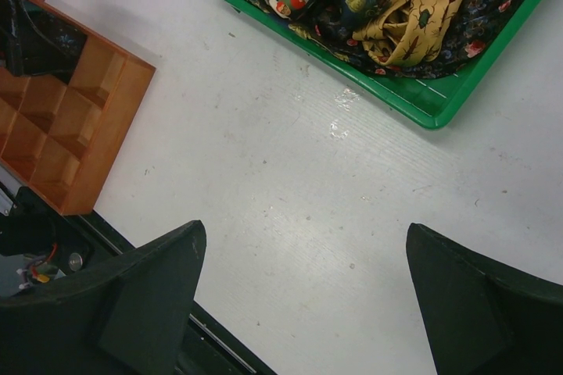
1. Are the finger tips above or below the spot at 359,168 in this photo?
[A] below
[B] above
A
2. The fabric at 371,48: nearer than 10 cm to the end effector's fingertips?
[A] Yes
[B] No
B
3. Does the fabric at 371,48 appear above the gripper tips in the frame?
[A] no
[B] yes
B
